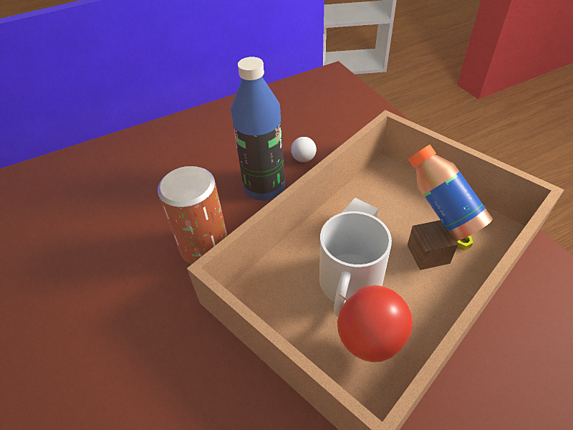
**Out of the ball at <303, 149> and pixel <178, 316>, which one is the farther away?**
the ball at <303, 149>

**How far is it from the mug at <353, 248> over to the bottle at <258, 132>?**
7.5 in

**I wonder if the mug at <353, 248> is further away from the camera than pixel <568, 61>.**
no

**Can you tell me which is farther away, pixel <367, 337> or the bottle at <258, 132>?**
the bottle at <258, 132>

